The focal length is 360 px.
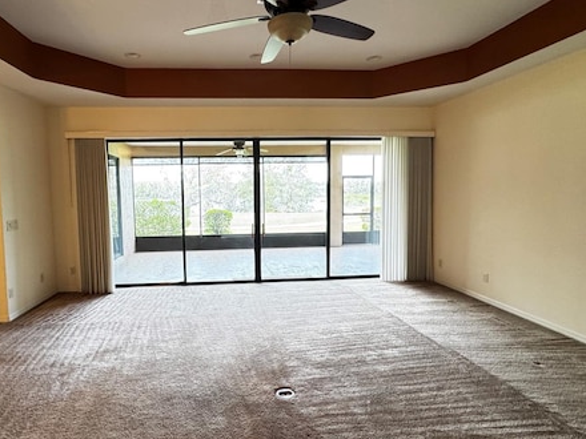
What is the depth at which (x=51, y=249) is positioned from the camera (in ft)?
15.6

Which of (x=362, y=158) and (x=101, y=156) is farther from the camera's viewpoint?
(x=362, y=158)

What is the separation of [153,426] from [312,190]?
623 cm

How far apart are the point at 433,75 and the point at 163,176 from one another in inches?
171

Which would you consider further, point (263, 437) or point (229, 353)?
point (229, 353)

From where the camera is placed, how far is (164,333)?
3.63 meters

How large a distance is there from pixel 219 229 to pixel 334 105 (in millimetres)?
3507

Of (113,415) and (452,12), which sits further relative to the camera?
(452,12)

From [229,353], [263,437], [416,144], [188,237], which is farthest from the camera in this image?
[188,237]

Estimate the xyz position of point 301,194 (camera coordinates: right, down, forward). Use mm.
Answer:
(138, -528, 7876)

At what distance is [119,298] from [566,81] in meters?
5.57

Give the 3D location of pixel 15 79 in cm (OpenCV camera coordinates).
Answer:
(-296, -150, 350)

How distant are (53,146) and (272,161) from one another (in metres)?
4.18

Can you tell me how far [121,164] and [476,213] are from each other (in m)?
5.52

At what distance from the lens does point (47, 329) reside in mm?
3575

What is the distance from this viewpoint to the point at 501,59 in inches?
158

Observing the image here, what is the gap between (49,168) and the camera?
4.73 m

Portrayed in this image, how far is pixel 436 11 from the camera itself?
11.2 ft

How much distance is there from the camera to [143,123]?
4.92 metres

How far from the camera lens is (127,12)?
297 centimetres

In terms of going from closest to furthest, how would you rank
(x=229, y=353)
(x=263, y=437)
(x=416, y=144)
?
(x=263, y=437) < (x=229, y=353) < (x=416, y=144)

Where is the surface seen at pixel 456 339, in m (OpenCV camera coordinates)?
(1.53, 1.16, 3.73)

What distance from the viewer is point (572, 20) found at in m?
3.26
